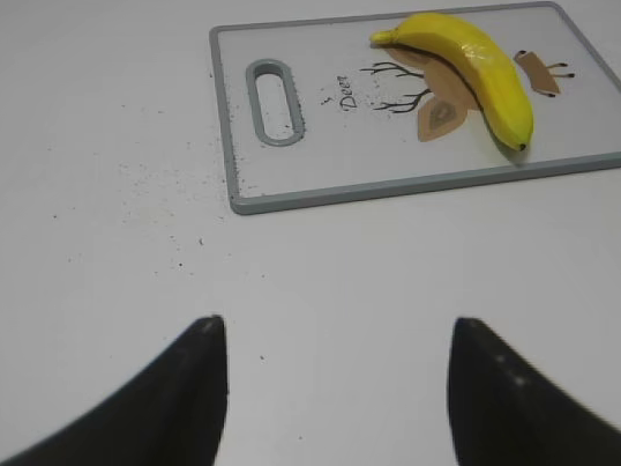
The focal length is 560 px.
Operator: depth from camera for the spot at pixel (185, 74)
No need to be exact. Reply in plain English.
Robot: 50 cm from the camera.
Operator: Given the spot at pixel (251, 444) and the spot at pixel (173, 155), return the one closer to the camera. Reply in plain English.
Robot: It's the spot at pixel (251, 444).
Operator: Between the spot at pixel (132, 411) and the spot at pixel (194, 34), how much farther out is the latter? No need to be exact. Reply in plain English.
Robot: Approximately 46 cm.
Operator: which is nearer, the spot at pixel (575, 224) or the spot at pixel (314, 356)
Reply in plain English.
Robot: The nearer one is the spot at pixel (314, 356).
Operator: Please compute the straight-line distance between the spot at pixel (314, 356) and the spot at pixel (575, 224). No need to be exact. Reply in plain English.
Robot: I get 21 cm.
